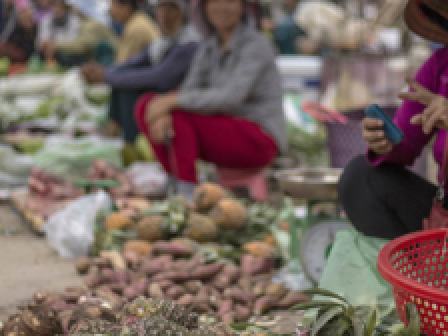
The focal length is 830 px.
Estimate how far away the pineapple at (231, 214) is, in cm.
433.6
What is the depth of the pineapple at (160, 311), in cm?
252.9
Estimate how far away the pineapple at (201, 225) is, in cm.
421.5
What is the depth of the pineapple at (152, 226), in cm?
419.9
